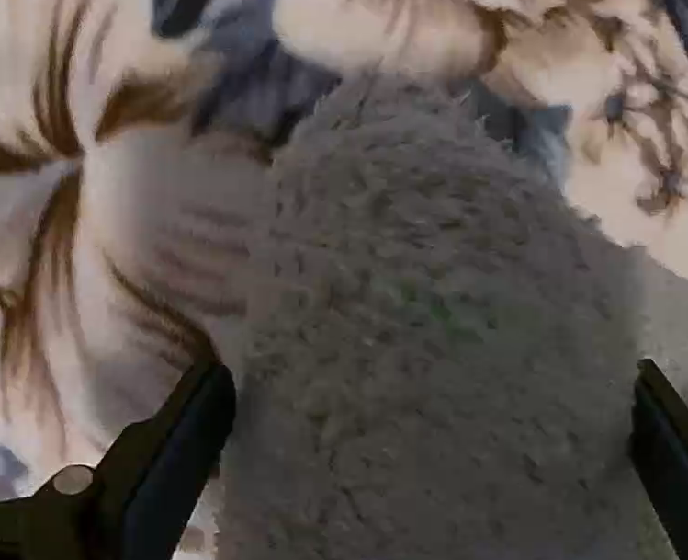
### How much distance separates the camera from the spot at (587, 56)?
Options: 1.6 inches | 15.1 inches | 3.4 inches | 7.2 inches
7.2 inches

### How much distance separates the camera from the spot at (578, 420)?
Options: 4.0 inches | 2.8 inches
4.0 inches

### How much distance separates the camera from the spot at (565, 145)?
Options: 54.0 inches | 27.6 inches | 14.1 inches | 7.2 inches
7.2 inches

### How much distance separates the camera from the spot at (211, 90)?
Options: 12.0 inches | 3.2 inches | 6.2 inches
6.2 inches

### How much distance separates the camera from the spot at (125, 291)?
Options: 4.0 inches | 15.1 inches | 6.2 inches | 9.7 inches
6.2 inches

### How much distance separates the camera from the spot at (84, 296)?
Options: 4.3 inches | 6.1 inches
6.1 inches

